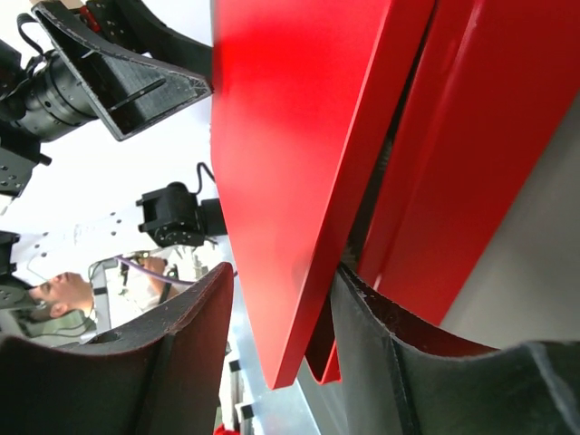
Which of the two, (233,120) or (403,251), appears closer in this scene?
(403,251)

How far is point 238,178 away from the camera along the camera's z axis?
0.776ft

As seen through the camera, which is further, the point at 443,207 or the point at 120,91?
the point at 120,91

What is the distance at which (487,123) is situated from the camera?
0.352ft

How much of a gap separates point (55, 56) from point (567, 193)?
369mm

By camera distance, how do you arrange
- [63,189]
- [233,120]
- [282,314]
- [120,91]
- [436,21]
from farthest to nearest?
[63,189]
[120,91]
[233,120]
[282,314]
[436,21]

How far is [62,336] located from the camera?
0.79 meters

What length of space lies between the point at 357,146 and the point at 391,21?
0.03 meters

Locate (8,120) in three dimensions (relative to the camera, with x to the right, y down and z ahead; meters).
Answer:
(-0.259, -0.092, 0.323)

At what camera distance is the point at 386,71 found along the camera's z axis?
3.50 inches

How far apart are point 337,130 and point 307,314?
78 millimetres

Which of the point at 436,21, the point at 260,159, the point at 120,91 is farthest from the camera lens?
the point at 120,91

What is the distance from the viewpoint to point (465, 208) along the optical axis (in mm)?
129

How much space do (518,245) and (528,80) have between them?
0.215ft

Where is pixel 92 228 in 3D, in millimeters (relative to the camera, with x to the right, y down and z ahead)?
(-287, 12, 514)

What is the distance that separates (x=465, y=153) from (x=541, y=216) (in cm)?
4.4

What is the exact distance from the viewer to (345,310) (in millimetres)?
111

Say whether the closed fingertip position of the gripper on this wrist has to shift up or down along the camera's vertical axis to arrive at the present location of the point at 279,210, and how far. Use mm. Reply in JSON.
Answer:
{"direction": "up", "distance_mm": 25}

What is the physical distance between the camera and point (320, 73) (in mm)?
114

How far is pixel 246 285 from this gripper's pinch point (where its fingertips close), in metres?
0.08

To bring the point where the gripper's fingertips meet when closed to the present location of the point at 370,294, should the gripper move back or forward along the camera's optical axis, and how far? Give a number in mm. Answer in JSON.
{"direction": "back", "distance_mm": 43}

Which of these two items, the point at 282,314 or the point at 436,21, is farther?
the point at 282,314

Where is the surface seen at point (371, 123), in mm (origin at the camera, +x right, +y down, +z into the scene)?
(22, -27, 97)

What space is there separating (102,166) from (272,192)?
756 mm

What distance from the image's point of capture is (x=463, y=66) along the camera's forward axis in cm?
9.3

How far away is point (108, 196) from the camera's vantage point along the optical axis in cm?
84.3

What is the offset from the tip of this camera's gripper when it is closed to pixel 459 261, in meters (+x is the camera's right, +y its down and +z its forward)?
(0.076, -0.003, 0.002)
